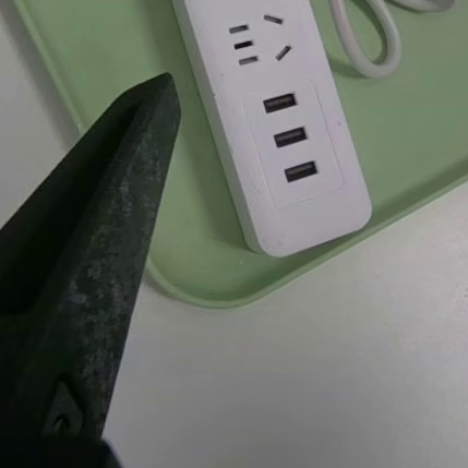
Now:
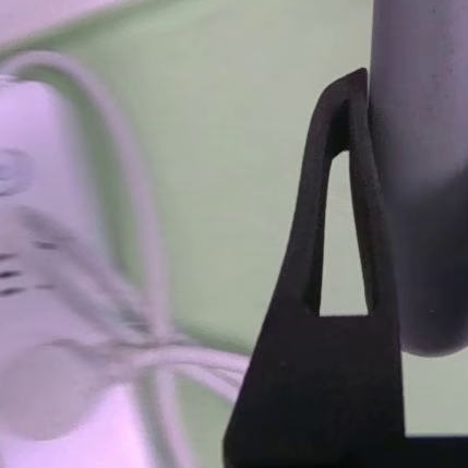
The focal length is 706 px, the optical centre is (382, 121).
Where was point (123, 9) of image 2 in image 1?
out of view
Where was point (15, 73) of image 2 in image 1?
out of view
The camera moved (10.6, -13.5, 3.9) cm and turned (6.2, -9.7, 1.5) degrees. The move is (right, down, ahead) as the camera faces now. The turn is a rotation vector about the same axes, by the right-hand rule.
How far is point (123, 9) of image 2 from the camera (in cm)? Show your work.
In image 1: out of view, so can't triangulate
Depth: about 31.6 cm
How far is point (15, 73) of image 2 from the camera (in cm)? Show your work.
In image 1: out of view, so can't triangulate
Depth: about 30.1 cm
